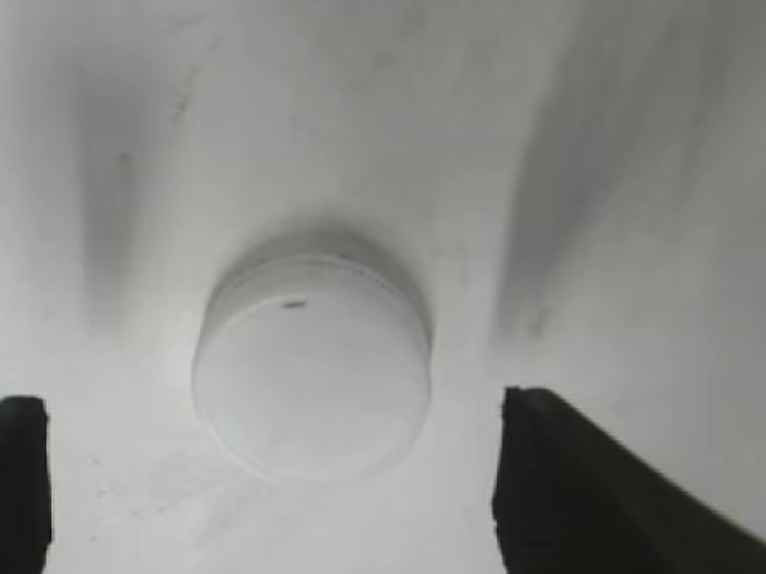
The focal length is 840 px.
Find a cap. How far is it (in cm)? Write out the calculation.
Location: (312, 362)
Opposite edges: (194, 356), (430, 356)
Span in the image = 430 - 194 = 236 px
True span ≈ 3.9 cm
Depth = focal length · true span / span in the image = 840 · 3.9 / 236 = 13.9 cm
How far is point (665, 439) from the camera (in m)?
0.145
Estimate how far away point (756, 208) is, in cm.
12.6
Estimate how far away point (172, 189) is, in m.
0.132
